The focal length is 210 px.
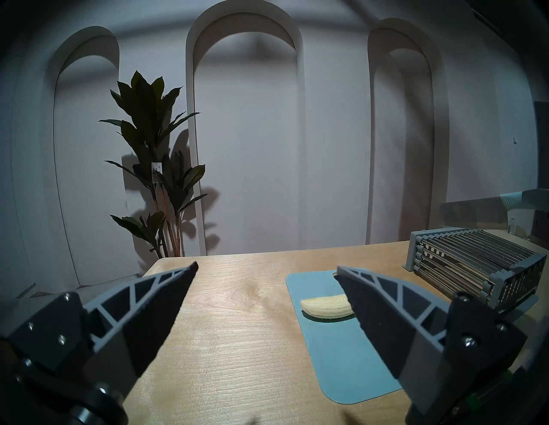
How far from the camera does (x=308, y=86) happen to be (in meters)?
1.368

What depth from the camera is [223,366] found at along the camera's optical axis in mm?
239

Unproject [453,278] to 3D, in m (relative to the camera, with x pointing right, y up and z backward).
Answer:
(0.330, -0.121, -0.321)

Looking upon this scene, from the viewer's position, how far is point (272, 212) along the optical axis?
1718 mm

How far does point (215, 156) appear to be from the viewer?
1.590 metres

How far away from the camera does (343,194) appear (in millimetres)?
1541

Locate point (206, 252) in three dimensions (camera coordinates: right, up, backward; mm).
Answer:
(-530, -348, -1743)

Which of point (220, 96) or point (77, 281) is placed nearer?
point (220, 96)

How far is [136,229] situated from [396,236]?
83.16 inches

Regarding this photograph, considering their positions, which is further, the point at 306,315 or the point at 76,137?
the point at 76,137

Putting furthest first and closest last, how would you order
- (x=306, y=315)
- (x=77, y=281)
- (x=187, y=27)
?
(x=77, y=281) → (x=187, y=27) → (x=306, y=315)

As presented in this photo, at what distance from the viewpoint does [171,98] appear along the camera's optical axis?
109.3 cm

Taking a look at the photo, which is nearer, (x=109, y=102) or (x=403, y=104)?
(x=109, y=102)

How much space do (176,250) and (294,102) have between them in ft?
4.602

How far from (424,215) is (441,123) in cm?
86.1

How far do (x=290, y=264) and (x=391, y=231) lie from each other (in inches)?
68.22

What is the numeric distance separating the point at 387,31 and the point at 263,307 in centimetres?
233.4

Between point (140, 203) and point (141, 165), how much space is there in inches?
13.35

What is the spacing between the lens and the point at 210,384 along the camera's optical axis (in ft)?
0.698

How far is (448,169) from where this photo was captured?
157.8 cm

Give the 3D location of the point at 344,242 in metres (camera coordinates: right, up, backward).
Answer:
(0.589, -0.247, -1.616)

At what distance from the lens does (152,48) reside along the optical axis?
3.955 ft

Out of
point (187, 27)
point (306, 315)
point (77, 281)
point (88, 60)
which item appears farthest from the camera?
point (77, 281)
